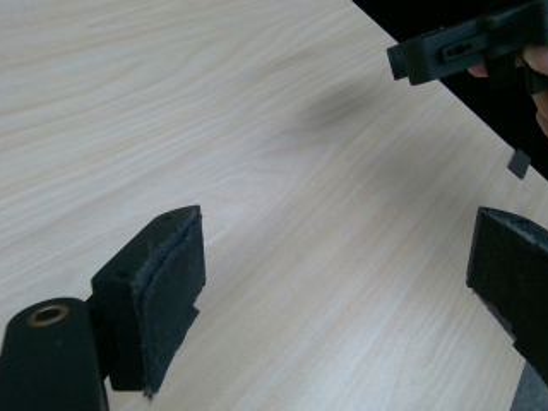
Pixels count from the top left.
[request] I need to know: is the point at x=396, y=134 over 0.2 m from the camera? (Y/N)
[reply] Y.
